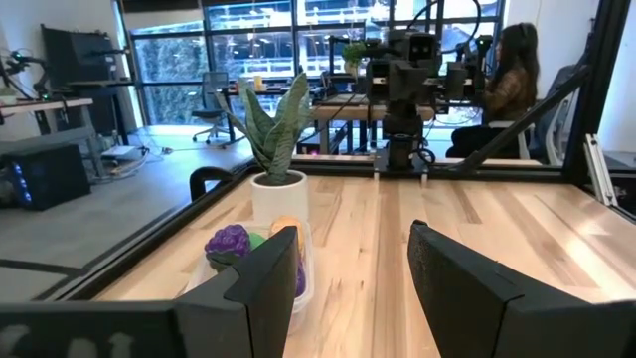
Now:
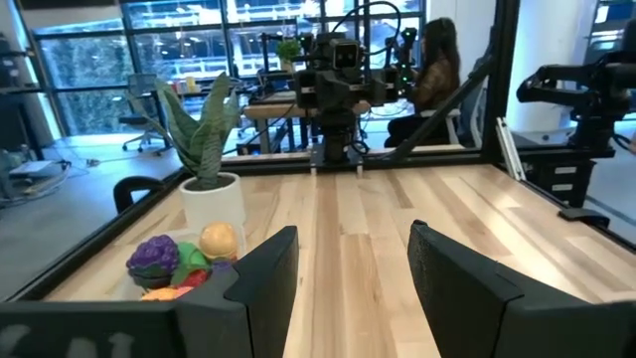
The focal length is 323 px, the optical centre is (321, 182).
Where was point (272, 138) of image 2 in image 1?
[331, 139]
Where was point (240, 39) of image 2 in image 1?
[307, 41]
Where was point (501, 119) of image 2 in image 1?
[591, 136]
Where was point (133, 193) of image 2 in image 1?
[206, 182]
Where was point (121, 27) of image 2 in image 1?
[201, 28]
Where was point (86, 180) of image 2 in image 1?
[160, 166]
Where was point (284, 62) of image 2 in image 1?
[350, 64]
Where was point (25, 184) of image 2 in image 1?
[112, 165]
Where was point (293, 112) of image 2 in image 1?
[355, 115]
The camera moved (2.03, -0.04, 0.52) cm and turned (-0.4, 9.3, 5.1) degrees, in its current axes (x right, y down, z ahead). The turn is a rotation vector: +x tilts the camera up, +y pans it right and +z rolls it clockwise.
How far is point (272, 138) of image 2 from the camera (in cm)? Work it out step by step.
In image 1: (331, 139)
Lens distortion: small
Without the rotation = (331, 139) rotated by (0.4, -9.3, -5.1) degrees = (274, 138)
Disparity in x = 274 - 272 = 2 px, too small to triangulate
Depth ≈ 261.0 cm
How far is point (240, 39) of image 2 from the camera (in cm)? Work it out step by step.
In image 1: (307, 41)
Lens distortion: small
Without the rotation = (307, 41) rotated by (0.4, -9.3, -5.1) degrees = (240, 39)
Disparity in x = 240 - 240 = 0 px, too small to triangulate
Depth ≈ 381.9 cm
